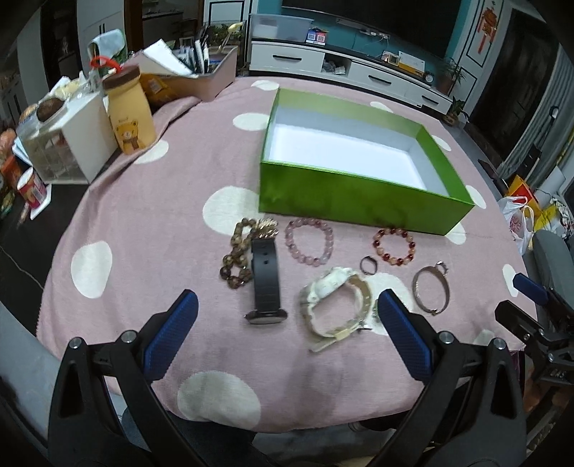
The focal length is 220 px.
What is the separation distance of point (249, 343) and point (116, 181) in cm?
28.2

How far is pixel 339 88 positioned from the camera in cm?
52.2

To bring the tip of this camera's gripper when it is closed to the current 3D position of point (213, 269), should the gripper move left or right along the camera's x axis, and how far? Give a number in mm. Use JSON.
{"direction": "left", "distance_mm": 71}

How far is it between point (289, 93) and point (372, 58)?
190.9 cm

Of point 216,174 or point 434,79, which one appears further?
point 434,79

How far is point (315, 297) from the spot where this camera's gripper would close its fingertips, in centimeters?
4.9

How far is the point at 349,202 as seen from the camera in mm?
225

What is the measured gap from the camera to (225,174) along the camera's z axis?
0.900 ft

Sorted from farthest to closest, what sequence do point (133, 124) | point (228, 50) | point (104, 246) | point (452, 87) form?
point (452, 87) → point (228, 50) → point (133, 124) → point (104, 246)

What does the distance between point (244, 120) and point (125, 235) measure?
10.90 inches

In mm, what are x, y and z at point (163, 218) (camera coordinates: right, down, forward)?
(-141, -10, 224)

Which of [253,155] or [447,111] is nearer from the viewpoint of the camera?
[253,155]

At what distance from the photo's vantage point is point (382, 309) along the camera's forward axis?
0.101 metres

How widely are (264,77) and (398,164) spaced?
420 mm

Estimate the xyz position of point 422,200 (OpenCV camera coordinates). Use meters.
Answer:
(0.151, -0.030, 0.212)

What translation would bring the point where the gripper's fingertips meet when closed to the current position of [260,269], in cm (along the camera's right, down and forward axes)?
(-1.9, -0.4, 2.6)

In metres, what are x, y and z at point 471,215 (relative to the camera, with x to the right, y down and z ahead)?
(0.353, -0.023, 0.313)

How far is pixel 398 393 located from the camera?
14.8 centimetres

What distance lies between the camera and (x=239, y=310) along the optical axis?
0.603ft

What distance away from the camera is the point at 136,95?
0.225 m

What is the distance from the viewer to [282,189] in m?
0.215

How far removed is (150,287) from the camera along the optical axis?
179 millimetres

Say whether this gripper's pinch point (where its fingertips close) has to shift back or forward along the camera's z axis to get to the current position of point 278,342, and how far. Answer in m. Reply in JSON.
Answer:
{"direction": "forward", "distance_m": 0.041}

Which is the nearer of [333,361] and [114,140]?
[333,361]

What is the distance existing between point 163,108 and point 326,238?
1.267 feet

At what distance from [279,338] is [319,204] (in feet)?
0.455

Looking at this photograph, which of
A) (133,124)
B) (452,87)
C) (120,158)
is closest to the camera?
(133,124)
